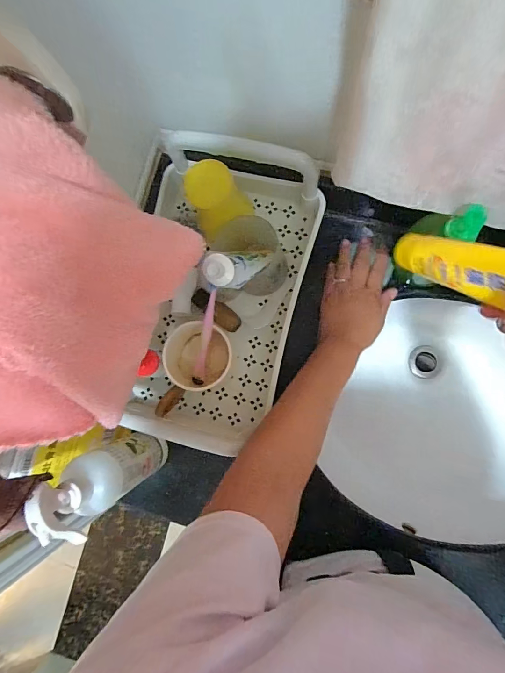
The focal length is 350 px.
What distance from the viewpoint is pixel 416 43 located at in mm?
210

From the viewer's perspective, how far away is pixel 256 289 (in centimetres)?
50.3

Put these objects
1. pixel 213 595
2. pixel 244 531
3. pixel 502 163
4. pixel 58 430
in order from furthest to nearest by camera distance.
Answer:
pixel 502 163 → pixel 244 531 → pixel 58 430 → pixel 213 595

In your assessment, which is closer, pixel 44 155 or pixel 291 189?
pixel 44 155

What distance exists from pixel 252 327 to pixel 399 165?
267 millimetres

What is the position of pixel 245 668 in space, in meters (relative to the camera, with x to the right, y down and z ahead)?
(-0.004, 0.168, 0.178)

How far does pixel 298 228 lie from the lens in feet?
1.661

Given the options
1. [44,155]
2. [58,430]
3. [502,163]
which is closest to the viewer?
[44,155]

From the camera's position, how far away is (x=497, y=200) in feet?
1.161

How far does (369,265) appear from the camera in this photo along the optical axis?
50.0cm

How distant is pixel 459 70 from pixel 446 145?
2.91 inches

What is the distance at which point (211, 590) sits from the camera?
21.1cm

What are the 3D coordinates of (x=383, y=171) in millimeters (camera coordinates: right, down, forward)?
(125, -158, 336)

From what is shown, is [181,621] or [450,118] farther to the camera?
[450,118]

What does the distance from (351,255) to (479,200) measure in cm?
17.7

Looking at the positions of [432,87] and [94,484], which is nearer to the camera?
[432,87]

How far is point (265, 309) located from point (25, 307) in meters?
0.344

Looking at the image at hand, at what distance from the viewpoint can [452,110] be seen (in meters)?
0.258

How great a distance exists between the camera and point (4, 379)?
19.6cm

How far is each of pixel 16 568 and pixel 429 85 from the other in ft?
2.017

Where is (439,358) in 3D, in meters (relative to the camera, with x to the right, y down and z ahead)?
(0.360, 0.042, 0.676)

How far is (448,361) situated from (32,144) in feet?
2.310

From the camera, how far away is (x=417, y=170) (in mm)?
328
